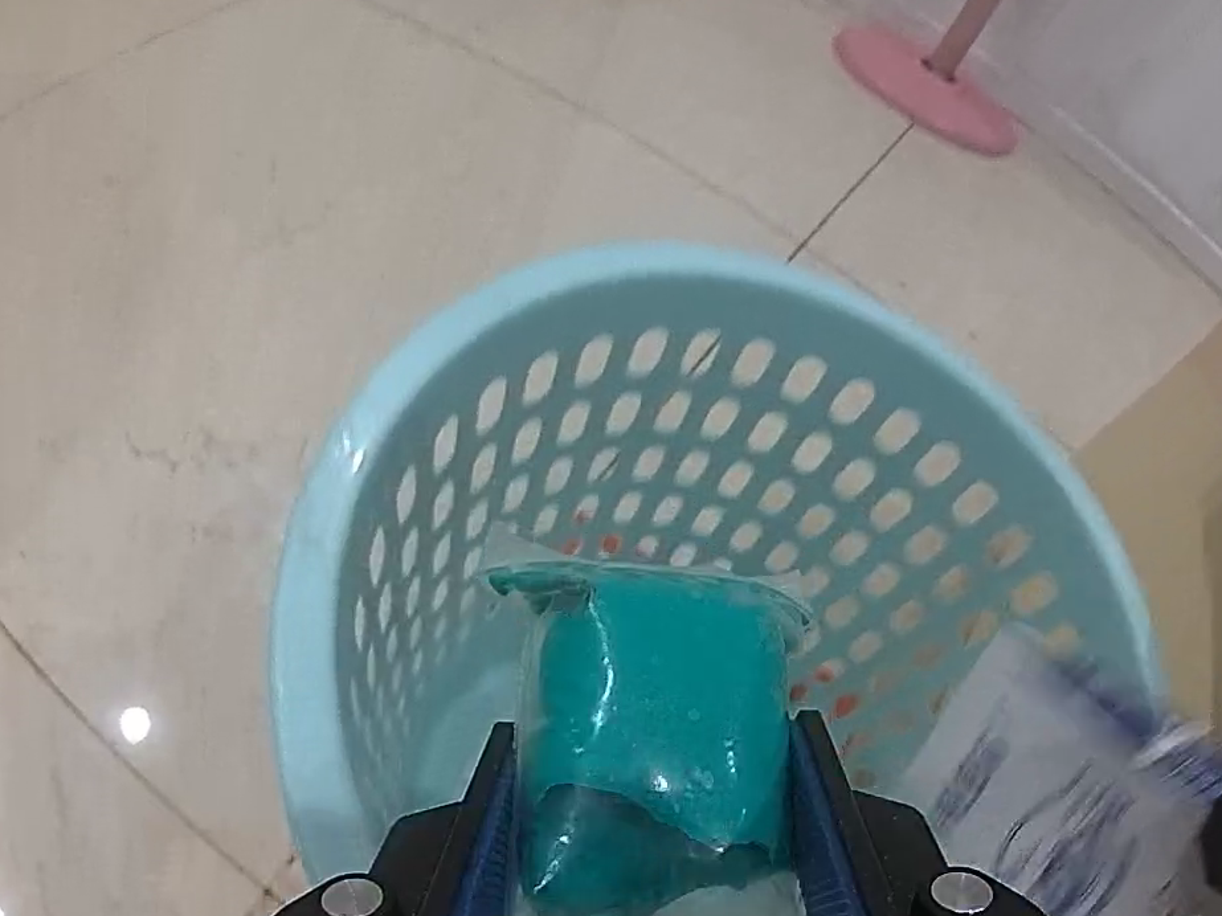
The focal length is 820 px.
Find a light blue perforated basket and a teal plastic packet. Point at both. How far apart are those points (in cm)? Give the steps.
Light blue perforated basket: pixel (928, 355), depth ~ 27.3 cm
Teal plastic packet: pixel (657, 726), depth ~ 10.4 cm
Difference across the image ~ 13.0 cm
Depth difference = 27.3 - 10.4 = 16.9 cm
Distance = sqrt(difference across the image**2 + depth difference**2) = sqrt(13.0**2 + 16.9**2) = 21.3 cm
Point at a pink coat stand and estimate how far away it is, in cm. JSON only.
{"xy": [928, 84], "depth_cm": 120.8}
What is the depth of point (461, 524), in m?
0.278
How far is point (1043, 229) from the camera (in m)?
1.126
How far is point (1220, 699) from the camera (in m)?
0.223
